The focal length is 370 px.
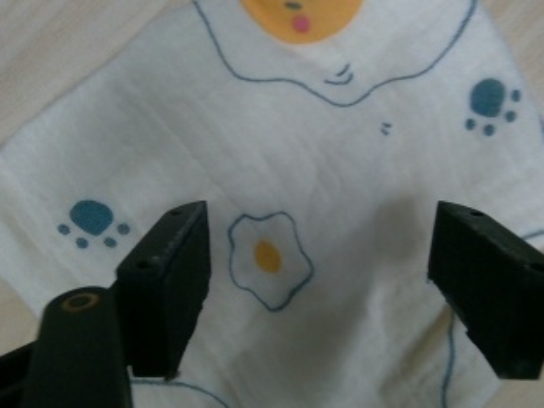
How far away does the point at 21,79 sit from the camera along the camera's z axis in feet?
0.368

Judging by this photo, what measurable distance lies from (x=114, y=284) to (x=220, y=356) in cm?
6.9

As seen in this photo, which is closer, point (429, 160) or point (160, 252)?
point (160, 252)

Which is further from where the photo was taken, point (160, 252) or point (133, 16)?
point (133, 16)

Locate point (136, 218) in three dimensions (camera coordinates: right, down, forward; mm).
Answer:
(-43, 5, 118)

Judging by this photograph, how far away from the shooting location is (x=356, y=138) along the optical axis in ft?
0.377

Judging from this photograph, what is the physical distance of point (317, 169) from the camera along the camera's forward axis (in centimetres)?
11.6

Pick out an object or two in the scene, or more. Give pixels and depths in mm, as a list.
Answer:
- cloth (286, 162): 116 mm

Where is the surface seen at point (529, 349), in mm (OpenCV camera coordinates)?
(49, 28, 67)

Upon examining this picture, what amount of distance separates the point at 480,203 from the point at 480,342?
0.057 m

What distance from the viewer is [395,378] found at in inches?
5.03

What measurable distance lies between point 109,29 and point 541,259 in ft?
0.407

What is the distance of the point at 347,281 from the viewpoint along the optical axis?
0.122 m

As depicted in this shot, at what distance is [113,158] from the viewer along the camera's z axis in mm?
116

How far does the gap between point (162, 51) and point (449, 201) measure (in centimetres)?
10.1

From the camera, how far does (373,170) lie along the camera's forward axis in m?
0.116

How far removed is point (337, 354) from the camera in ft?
0.413

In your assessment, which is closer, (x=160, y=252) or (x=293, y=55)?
(x=160, y=252)
